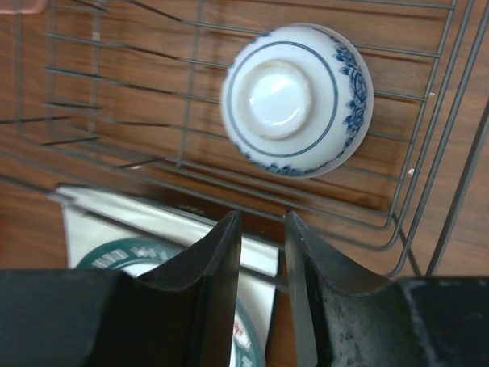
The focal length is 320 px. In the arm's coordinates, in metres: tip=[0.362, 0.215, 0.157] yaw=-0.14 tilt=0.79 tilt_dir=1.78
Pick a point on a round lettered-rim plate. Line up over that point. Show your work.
Round lettered-rim plate: at (135, 255)
Going straight down, the gripper lands at: (316, 176)
Error right in the image ≈ -0.139 m
Error up in the image ≈ -0.064 m
Image right, in the arm's axes = (cos(yaw), sin(yaw)) = (cos(-0.14), sin(-0.14)) = (0.990, -0.140)
Image up, in the arm's axes = (-sin(yaw), cos(yaw)) = (0.140, 0.990)
Move = error right · image right + error up · image up = -0.139 · (0.990, -0.140) + (-0.064) · (0.140, 0.990) = (-0.147, -0.044) m
Goal = tip + move = (0.362, 0.215) + (-0.147, -0.044) = (0.215, 0.171) m
Distance to move = √((-0.147)² + (-0.044)²) = 0.153 m
Lined up before moving (within 0.02 m)? 0.153 ≥ 0.02, so no
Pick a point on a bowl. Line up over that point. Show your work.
Bowl: at (296, 92)
Going straight down, the gripper lands at: (316, 176)
Error right in the image ≈ 0.001 m
Error up in the image ≈ 0.064 m
Image right, in the arm's axes = (cos(yaw), sin(yaw)) = (cos(-0.14), sin(-0.14)) = (0.990, -0.140)
Image up, in the arm's axes = (-sin(yaw), cos(yaw)) = (0.140, 0.990)
Move = error right · image right + error up · image up = 0.001 · (0.990, -0.140) + 0.064 · (0.140, 0.990) = (0.010, 0.063) m
Goal = tip + move = (0.362, 0.215) + (0.010, 0.063) = (0.372, 0.278) m
Distance to move = √(0.010² + 0.063²) = 0.064 m
Lined up before moving (within 0.02 m)? 0.064 ≥ 0.02, so no
